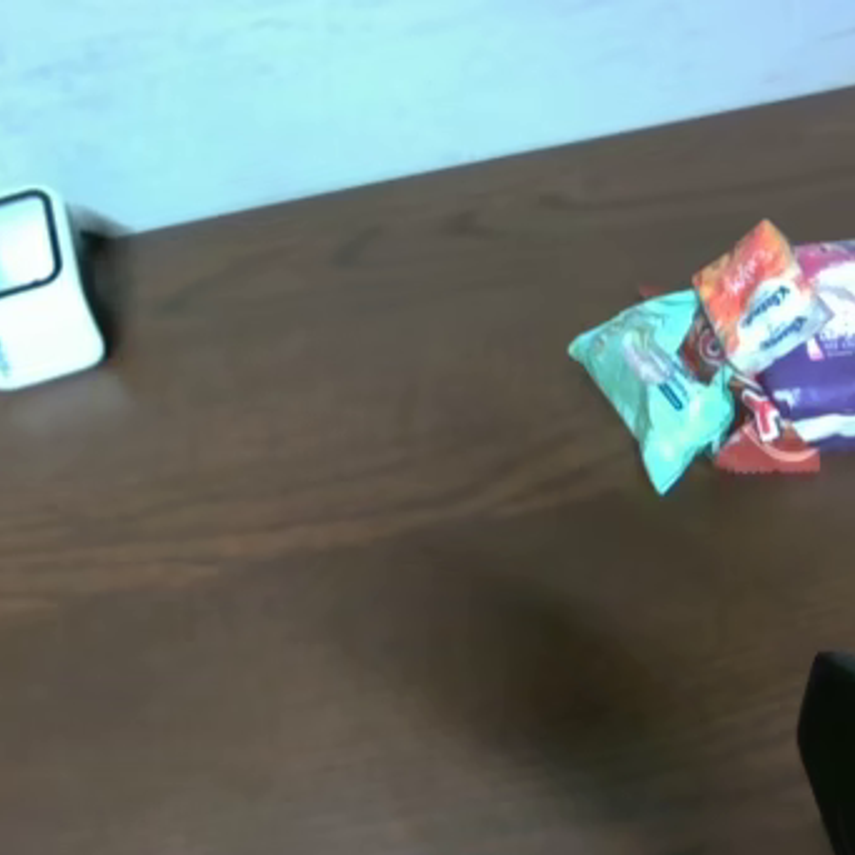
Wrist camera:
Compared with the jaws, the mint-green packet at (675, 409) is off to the right.
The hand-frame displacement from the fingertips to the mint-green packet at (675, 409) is 160 mm to the right, 90 mm down and 331 mm forward.
